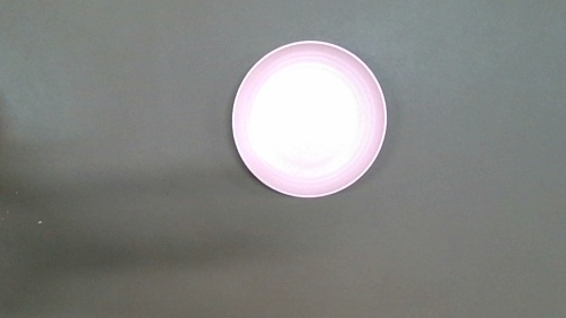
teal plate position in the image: not visible
the pink plate_width (centimetres): 19.7
